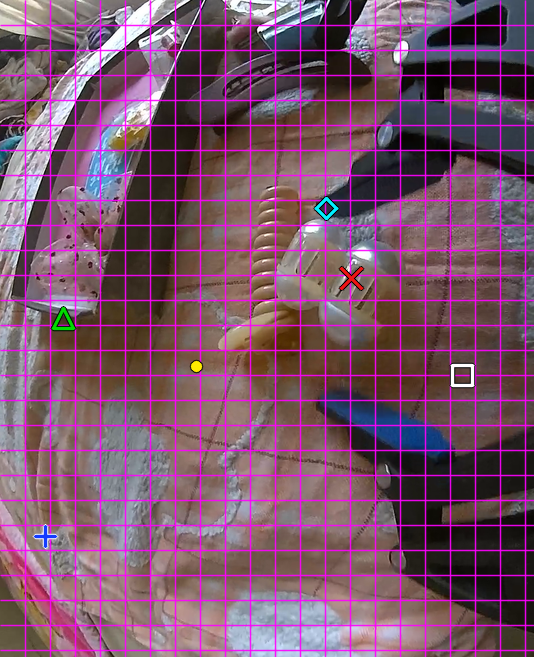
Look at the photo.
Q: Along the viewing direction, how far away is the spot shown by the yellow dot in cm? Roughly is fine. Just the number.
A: 15
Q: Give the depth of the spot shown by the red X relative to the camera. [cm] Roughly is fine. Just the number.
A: 10
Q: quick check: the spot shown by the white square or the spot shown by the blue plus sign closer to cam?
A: spot shown by the white square
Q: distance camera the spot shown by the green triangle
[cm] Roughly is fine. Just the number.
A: 23
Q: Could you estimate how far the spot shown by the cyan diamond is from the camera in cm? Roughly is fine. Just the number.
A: 10
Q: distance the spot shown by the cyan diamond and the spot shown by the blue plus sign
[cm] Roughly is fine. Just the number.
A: 39
